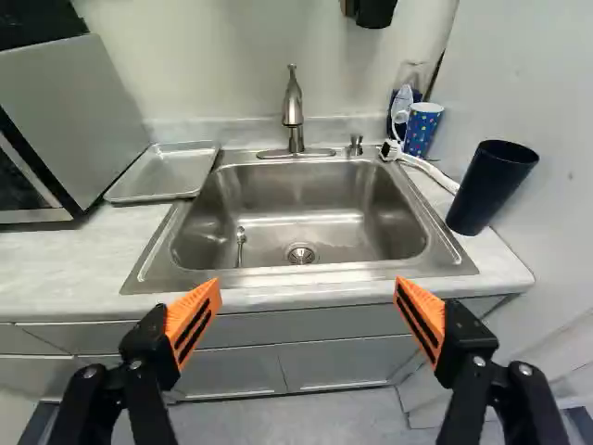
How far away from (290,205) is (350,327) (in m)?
0.460

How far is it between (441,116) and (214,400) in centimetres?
133.1

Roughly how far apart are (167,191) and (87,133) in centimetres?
20.2

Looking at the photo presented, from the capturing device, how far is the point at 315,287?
0.374 meters

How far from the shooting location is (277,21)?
580 millimetres

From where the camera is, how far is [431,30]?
0.604 meters

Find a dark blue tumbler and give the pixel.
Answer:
(491, 187)

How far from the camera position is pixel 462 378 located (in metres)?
0.096

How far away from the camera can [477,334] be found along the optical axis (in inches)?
4.29

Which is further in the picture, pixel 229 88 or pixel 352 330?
pixel 229 88

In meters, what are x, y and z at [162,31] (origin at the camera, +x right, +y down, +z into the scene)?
(-0.377, -0.525, 0.567)

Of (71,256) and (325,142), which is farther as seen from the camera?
(325,142)

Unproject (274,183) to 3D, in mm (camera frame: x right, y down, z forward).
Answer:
(-102, -159, 734)

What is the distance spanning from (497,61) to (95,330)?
93.4 cm

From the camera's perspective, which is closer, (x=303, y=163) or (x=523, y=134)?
(x=523, y=134)

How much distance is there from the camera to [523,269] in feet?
1.283

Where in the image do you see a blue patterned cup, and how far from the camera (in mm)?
[424, 129], 619 mm

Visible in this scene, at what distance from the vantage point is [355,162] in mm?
705

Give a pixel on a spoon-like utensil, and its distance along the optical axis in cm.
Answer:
[240,242], 72.6 cm

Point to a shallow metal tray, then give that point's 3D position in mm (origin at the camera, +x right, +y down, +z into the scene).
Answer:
(172, 171), at (-390, -174, 648)

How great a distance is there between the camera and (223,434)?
2.786ft

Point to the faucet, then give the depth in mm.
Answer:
[294, 108], 456 mm

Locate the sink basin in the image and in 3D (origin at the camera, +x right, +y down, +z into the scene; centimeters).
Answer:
(302, 217), at (-1.0, -4.9, 79.7)
